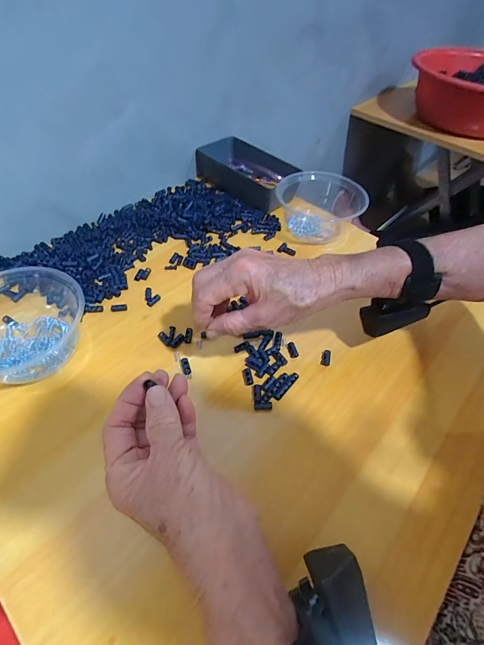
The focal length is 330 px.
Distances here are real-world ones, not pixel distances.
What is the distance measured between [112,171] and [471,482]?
59.2 cm

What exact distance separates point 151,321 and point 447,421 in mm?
348

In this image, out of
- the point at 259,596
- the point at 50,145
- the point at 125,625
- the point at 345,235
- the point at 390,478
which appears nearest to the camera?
the point at 259,596

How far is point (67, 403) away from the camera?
331 millimetres

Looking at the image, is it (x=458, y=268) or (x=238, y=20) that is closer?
(x=458, y=268)

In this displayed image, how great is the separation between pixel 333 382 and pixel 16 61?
0.484 m

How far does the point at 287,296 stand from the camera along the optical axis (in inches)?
10.95

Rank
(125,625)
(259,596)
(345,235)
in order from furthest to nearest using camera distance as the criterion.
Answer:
1. (345,235)
2. (125,625)
3. (259,596)

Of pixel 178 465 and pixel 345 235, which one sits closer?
pixel 178 465

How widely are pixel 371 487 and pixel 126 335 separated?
30.1 cm

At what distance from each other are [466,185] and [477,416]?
2.961 ft

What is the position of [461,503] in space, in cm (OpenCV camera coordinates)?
(19.6, 16.2, 29.4)

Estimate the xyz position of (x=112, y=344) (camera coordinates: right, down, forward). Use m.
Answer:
(-0.150, 0.026, 0.382)

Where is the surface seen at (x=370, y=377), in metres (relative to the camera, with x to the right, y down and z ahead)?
(0.145, 0.062, 0.369)

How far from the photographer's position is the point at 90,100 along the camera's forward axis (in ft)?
1.383

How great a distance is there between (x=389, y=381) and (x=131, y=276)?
13.79 inches

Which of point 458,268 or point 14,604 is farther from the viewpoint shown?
point 458,268

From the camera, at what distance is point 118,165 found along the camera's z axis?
50.3cm

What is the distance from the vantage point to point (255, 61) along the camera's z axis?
65.1cm

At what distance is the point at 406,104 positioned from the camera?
3.084 ft

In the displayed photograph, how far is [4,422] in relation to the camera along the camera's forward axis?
1.047ft

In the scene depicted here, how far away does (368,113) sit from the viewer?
0.878 m

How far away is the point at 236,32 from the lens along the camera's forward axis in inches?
22.96
